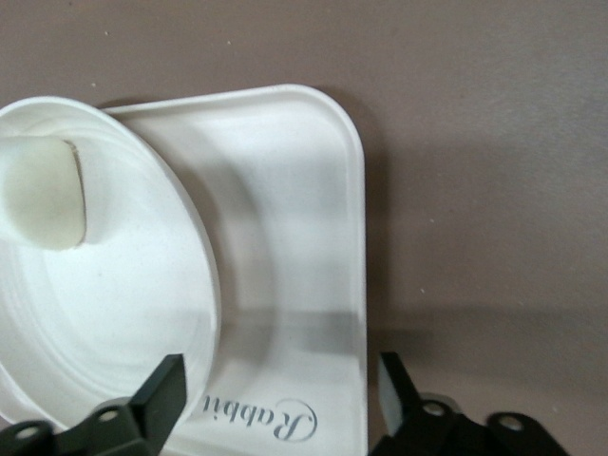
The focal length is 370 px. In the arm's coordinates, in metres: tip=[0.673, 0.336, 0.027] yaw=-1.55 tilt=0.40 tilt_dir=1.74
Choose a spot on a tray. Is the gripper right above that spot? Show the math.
Tray: pixel (294, 218)
Going straight down, the gripper lands at: (303, 339)
Offset right in the image ≈ -0.003 m
Offset up in the image ≈ 0.061 m
Image right, in the arm's axes = (cos(yaw), sin(yaw)) = (cos(-1.55), sin(-1.55)) = (0.021, -1.000)
Image up, in the arm's axes = (-sin(yaw), cos(yaw)) = (1.000, 0.021)
Move = offset right * image right + offset up * image up = -0.003 * (0.021, -1.000) + 0.061 * (1.000, 0.021) = (0.061, 0.004) m
Goal = tip + move = (0.673, 0.336) + (0.061, 0.004) = (0.734, 0.340) m
Length of the move = sqrt(0.061^2 + 0.004^2) = 0.061 m
Lined up (within 0.02 m)? 0.061 >= 0.02, so no
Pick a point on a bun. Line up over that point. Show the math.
Bun: pixel (43, 195)
Going straight down, the gripper lands at: (303, 339)
Offset right in the image ≈ -0.138 m
Offset up in the image ≈ 0.073 m
Image right, in the arm's axes = (cos(yaw), sin(yaw)) = (cos(-1.55), sin(-1.55)) = (0.021, -1.000)
Image up, in the arm's axes = (-sin(yaw), cos(yaw)) = (1.000, 0.021)
Move = offset right * image right + offset up * image up = -0.138 * (0.021, -1.000) + 0.073 * (1.000, 0.021) = (0.070, 0.140) m
Goal = tip + move = (0.673, 0.336) + (0.070, 0.140) = (0.743, 0.476) m
Length of the move = sqrt(0.070^2 + 0.140^2) = 0.157 m
Lined up to begin with (within 0.02 m)? 0.157 >= 0.02, so no
